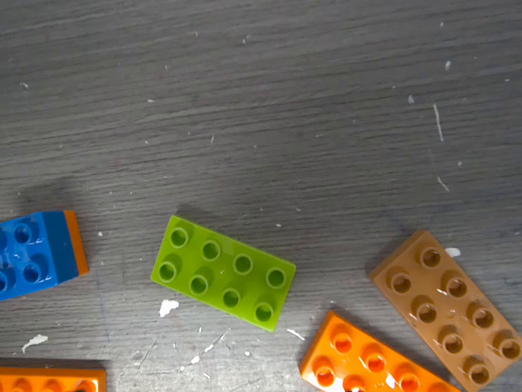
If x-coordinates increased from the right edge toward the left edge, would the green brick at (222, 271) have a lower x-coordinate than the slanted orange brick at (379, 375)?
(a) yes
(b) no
b
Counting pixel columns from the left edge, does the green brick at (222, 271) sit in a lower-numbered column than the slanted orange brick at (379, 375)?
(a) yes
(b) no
a
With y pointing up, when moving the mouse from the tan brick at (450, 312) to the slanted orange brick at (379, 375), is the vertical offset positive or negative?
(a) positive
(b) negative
b
